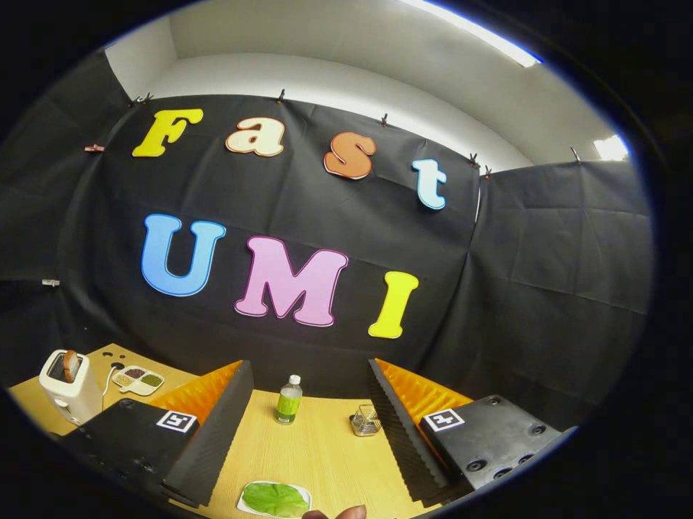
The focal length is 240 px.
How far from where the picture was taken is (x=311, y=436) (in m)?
0.48

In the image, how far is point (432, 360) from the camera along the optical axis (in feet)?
3.08

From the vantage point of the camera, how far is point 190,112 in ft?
2.31

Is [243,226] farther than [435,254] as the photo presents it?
No

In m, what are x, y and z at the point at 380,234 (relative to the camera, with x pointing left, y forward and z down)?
(-0.129, 0.893, -0.109)

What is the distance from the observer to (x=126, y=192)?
624mm

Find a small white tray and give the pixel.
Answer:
(245, 497)

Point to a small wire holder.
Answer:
(364, 420)

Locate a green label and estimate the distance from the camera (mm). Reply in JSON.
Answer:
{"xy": [286, 404], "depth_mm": 512}

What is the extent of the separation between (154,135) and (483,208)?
5.358 ft

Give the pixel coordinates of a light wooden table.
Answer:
(322, 454)

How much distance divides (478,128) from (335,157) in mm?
1234

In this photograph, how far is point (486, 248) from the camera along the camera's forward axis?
3.181 ft

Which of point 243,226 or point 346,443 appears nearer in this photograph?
point 346,443

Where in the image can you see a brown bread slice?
(71,364)

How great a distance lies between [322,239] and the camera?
0.83 metres

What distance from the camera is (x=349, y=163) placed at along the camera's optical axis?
2.898 feet

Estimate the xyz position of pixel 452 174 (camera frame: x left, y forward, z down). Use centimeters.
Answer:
(-53.8, 102.1, -47.8)

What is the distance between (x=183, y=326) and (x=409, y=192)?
1080 mm

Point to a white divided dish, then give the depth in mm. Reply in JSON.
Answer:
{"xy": [136, 380], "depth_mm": 414}

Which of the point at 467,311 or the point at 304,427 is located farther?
the point at 467,311

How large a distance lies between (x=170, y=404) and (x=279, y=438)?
24.17 inches

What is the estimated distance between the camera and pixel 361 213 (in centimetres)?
87.7
